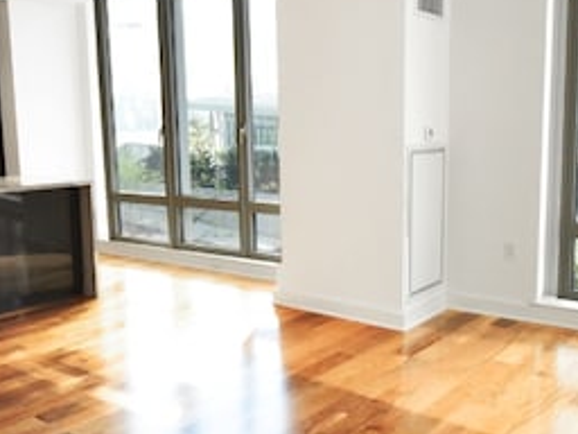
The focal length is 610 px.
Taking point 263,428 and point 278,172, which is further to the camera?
point 278,172

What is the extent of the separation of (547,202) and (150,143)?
3980 millimetres

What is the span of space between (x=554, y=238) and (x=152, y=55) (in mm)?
4173

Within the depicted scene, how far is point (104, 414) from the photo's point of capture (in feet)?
9.28

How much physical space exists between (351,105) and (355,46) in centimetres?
37

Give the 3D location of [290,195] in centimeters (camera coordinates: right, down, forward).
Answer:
(3, -16, 440)

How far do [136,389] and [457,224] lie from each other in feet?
7.73

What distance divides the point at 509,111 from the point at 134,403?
2.82 meters

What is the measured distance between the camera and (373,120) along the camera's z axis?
383cm

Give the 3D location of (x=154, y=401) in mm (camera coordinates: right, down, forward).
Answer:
(-622, 872, 2961)

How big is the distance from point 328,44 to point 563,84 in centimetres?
155

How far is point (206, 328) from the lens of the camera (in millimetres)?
4012

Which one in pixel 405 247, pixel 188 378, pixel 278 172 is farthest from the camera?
pixel 278 172

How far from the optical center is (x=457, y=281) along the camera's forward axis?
167 inches

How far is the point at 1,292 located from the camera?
175 inches

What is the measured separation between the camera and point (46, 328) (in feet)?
13.6

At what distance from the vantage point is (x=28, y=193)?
457cm

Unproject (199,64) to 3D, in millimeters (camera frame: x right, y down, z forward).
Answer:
(-798, -1415, 5699)

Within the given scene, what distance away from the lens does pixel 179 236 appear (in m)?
6.11

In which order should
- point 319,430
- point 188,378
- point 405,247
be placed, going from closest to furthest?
point 319,430 → point 188,378 → point 405,247

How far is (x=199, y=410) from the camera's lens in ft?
9.33

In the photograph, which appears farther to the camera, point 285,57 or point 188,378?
point 285,57

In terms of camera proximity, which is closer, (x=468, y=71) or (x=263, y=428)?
(x=263, y=428)
